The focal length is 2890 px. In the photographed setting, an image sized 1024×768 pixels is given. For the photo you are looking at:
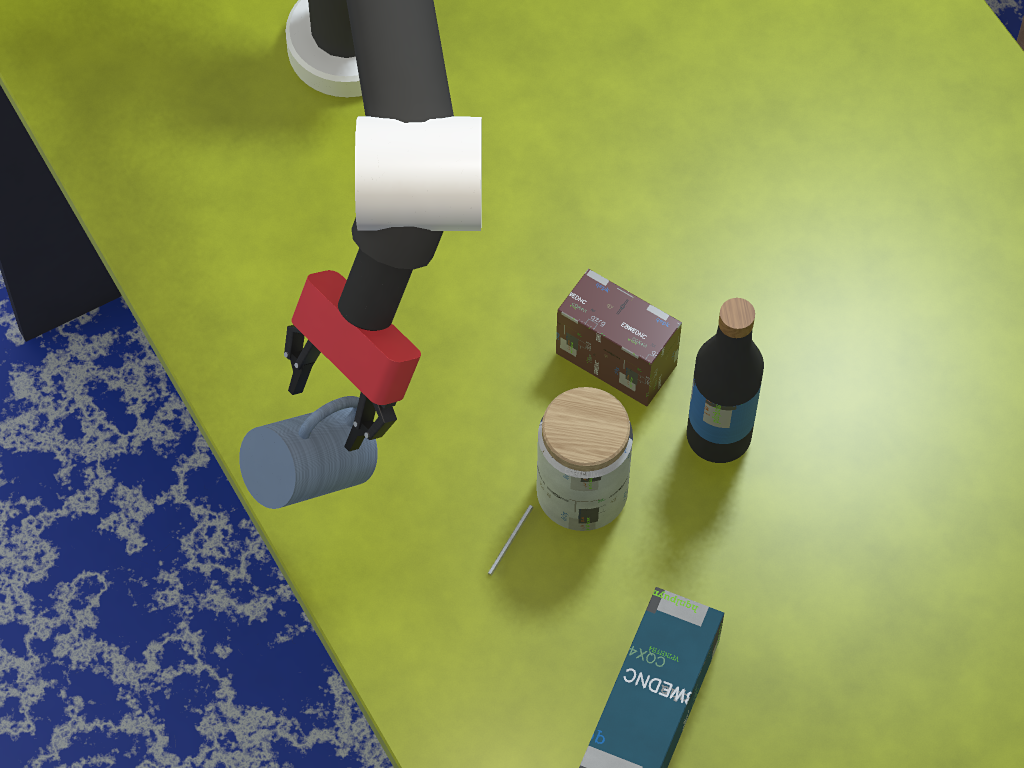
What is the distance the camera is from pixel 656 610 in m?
2.501

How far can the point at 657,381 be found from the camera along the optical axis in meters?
2.647

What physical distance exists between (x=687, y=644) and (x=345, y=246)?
1.755 feet

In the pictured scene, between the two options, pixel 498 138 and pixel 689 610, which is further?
pixel 498 138

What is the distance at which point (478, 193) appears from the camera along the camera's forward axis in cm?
228.1

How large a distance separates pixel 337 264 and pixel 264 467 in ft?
1.109

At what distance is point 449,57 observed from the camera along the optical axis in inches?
111.82

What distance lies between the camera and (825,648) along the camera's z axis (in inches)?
100.67

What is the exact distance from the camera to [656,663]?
8.131ft

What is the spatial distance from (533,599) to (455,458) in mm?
156

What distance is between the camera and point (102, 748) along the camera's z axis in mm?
3502

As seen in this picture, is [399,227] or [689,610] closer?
[399,227]

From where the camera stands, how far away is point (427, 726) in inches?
99.30

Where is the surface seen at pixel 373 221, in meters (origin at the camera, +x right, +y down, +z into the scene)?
(-0.110, -0.129, 2.299)

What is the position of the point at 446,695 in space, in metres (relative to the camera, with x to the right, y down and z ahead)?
(-0.057, 0.273, 2.536)

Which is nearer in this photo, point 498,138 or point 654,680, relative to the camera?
point 654,680

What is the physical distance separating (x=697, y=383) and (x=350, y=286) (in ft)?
1.144
